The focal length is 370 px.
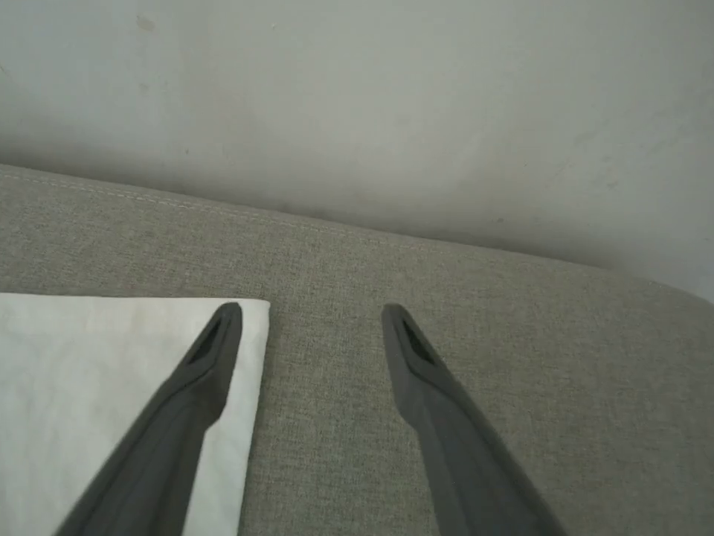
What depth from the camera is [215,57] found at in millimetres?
201

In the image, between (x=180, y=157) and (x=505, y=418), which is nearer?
(x=505, y=418)

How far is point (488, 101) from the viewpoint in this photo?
218 millimetres

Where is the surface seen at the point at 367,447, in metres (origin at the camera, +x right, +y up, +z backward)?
(0.005, -0.084, -0.174)

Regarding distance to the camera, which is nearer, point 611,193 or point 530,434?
point 530,434

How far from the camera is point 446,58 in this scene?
0.195 meters

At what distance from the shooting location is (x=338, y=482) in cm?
16.4

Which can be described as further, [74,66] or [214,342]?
[74,66]

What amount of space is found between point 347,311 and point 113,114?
0.226 m

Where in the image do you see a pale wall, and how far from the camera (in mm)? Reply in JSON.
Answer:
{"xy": [315, 112], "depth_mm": 234}

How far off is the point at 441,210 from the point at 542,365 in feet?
0.504

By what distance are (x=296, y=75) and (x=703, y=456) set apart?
0.316 metres

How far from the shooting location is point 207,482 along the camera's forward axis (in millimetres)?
144

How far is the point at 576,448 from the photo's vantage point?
199mm

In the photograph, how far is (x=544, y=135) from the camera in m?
0.237

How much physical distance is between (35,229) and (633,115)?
349 millimetres

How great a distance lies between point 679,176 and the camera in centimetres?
25.9

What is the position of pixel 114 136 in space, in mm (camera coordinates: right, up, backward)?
(-193, 105, -269)
